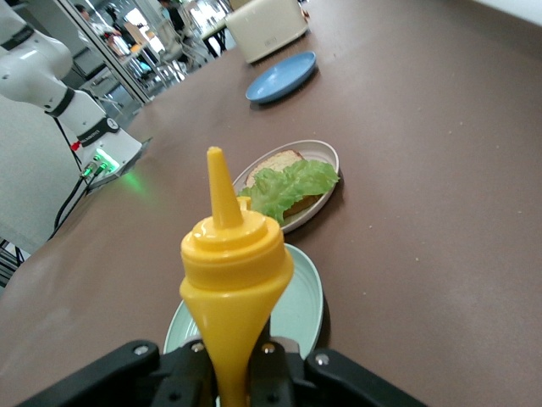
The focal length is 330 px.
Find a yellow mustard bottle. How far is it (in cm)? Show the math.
Pixel: (235, 258)
Edges: (184, 266), (280, 294)
Size in pixels = √((280 − 184)² + (294 − 266)²) = 100 px
Physical size ≈ 3.5 cm
Depth = focal length × physical size ÷ size in pixels = 330 × 3.5 ÷ 100 = 11.6 cm
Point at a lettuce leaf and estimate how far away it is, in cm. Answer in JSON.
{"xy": [277, 190], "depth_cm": 44.3}
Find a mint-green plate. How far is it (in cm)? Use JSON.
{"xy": [296, 315], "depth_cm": 33.5}
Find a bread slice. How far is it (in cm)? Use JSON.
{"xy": [286, 157], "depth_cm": 52.0}
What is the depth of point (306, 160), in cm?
47.8
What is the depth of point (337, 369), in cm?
10.4
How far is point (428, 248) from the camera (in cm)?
31.8
